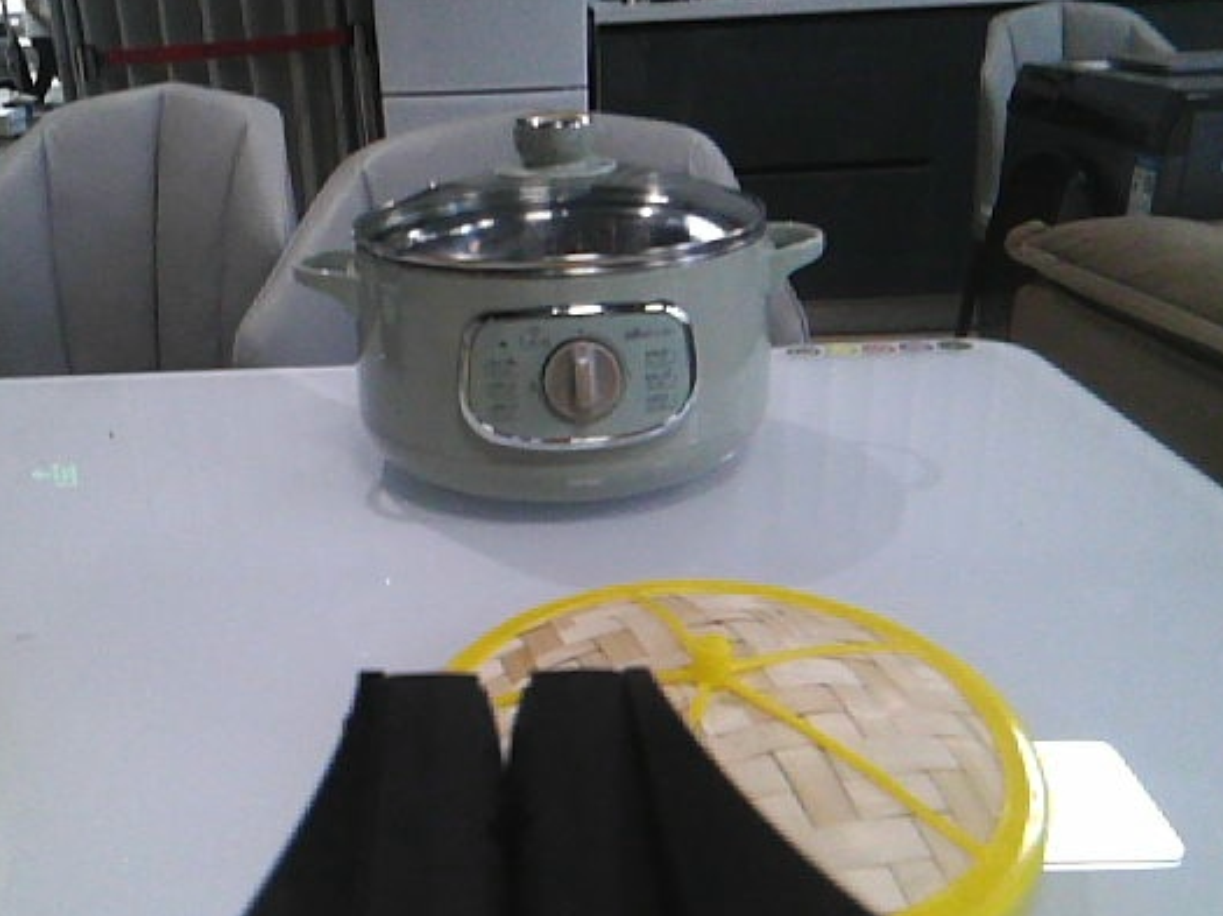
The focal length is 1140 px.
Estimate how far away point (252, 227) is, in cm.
139.3
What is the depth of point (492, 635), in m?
0.48
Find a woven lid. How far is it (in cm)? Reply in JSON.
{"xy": [881, 754], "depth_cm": 37.6}
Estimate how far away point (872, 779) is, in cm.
36.4
